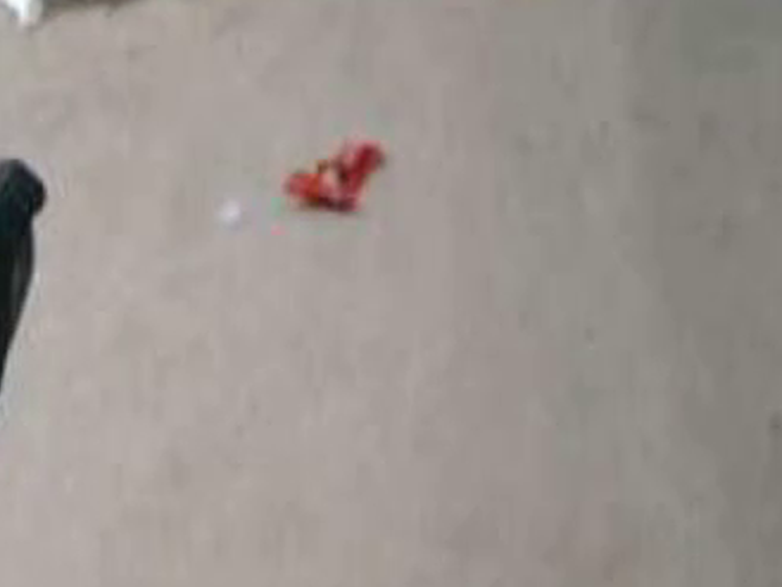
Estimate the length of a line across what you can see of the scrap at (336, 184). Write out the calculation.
Actual size ≈ 7.1 cm
Edge pixels: (297, 206), (384, 158)
Apparent size = √((384 − 297)² + (206 − 158)²) = 99 px
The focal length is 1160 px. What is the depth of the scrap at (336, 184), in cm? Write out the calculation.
Distance from the camera = focal length × actual size ÷ apparent size = 1160 × 7.1 ÷ 99 = 83.2 cm
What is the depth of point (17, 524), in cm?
63.2
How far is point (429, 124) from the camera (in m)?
0.882
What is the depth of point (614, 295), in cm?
73.9
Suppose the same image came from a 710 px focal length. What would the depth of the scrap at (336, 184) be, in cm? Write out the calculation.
Distance from the camera = focal length × actual size ÷ apparent size = 710 × 7.1 ÷ 99 = 50.9 cm
